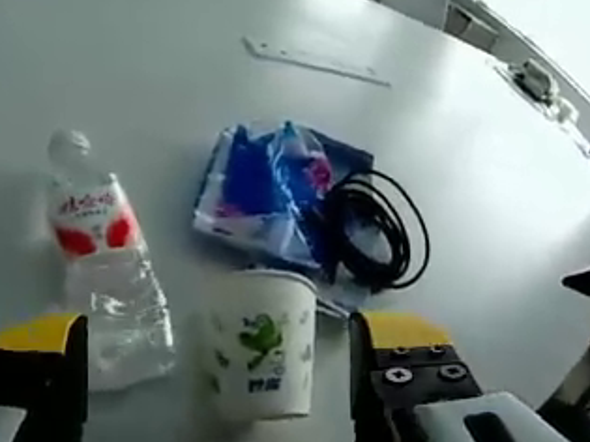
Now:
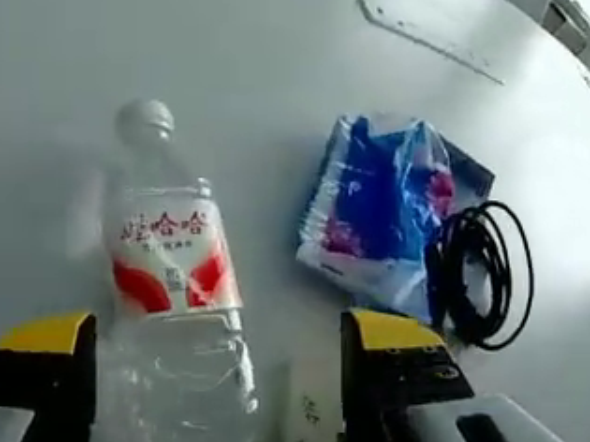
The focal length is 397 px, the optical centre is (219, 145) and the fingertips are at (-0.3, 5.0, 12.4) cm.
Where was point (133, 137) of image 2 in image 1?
[62, 158]
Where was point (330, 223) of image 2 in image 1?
[218, 202]
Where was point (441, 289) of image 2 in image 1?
[327, 243]
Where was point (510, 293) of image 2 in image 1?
[408, 244]
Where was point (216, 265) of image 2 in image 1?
[131, 239]
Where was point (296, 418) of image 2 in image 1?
[209, 334]
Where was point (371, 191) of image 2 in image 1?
[251, 177]
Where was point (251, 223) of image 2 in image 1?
[157, 210]
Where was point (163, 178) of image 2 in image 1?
[86, 178]
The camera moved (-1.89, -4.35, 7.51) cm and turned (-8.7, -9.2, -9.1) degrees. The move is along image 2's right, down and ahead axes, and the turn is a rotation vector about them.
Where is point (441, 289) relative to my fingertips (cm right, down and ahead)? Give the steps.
Match in image 1: (327, 243)
Lens distortion: too large to triangulate
Depth ≈ 21.5 cm
Right of the camera ≈ 14.3 cm
Down from the camera ≈ 9.3 cm
From the fingertips = (right, down, depth) - fingertips = (14.3, 9.3, 21.5) - (-0.3, 5.0, 12.4) = (14.6, 4.3, 9.1) cm
Between the fingers? no
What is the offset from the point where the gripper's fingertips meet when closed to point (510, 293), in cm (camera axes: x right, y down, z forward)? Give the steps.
Match in image 1: (408, 244)
Lens distortion: too large to triangulate
Depth ≈ 23.6 cm
Right of the camera ≈ 23.1 cm
Down from the camera ≈ 11.8 cm
From the fingertips = (right, down, depth) - fingertips = (23.1, 11.8, 23.6) - (-0.3, 5.0, 12.4) = (23.4, 6.8, 11.2) cm
Between the fingers? no
